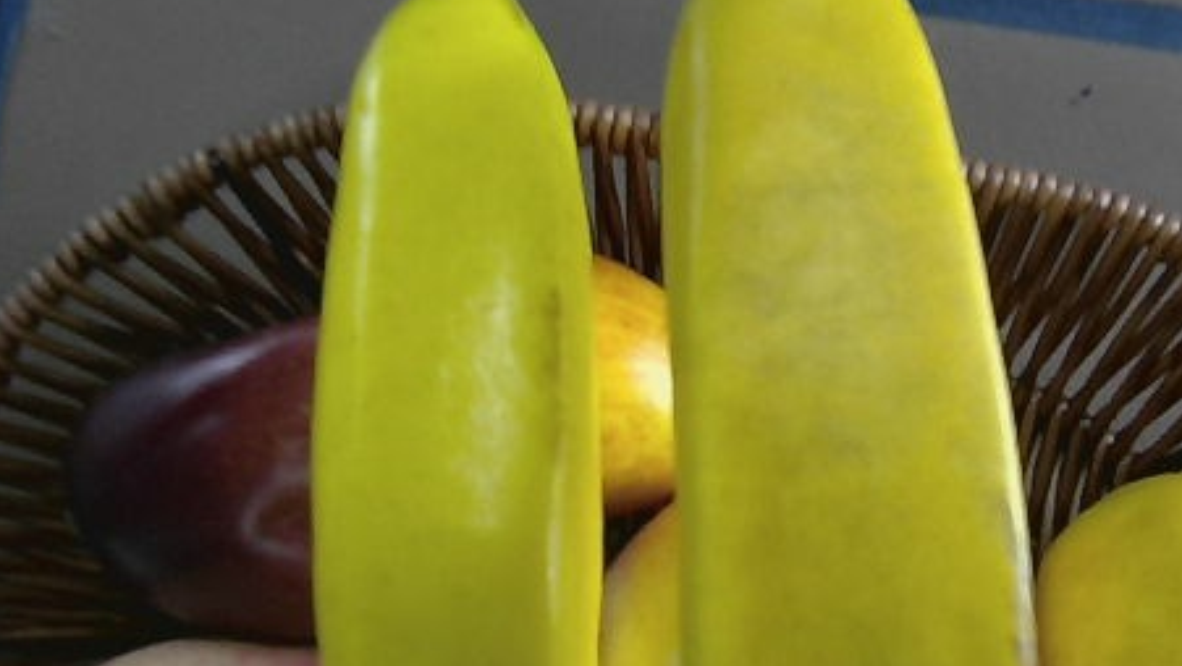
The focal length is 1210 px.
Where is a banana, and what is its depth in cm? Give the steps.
Location: (858, 638)
Endpoints: (677, 454), (1012, 439)
Span in pixels = sqrt((1012 - 677)^2 + (454 - 439)^2) = 335 px
True span ≈ 3.3 cm
Distance = focal length * true span / span in pixels = 1210 * 3.3 / 335 = 11.9 cm
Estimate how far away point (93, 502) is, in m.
0.21
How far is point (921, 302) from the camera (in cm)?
11.7
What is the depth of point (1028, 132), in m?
0.27
